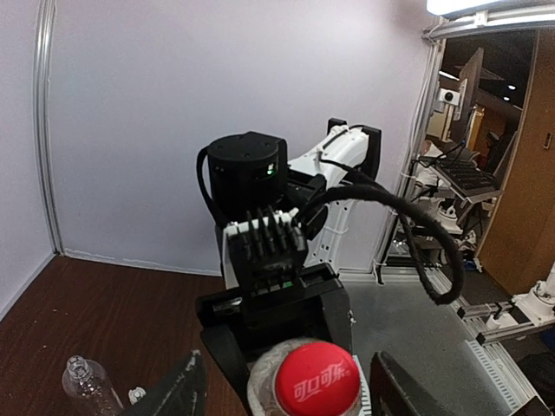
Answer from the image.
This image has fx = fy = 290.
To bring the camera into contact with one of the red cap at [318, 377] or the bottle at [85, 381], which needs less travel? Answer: the red cap
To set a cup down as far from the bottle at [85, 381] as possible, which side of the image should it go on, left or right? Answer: right
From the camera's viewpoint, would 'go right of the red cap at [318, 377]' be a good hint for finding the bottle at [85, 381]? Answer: no
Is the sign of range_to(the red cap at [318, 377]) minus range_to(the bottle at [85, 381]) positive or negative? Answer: negative
